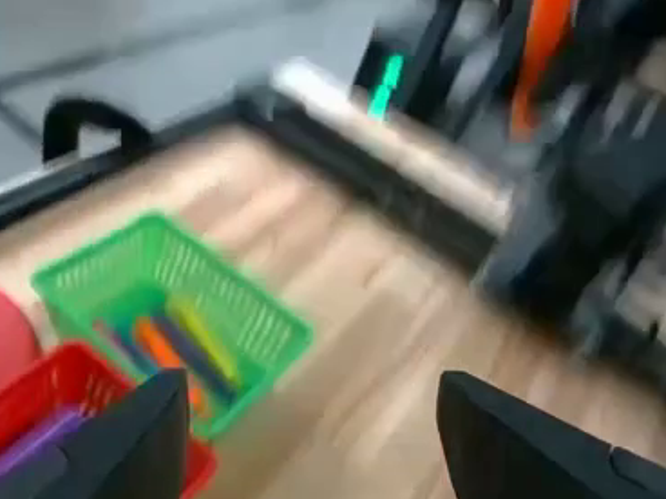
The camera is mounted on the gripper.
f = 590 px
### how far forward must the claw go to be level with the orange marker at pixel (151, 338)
10.9 inches.

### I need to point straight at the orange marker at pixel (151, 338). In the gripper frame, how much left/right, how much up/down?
Left 3.7 inches, then down 4.3 inches.

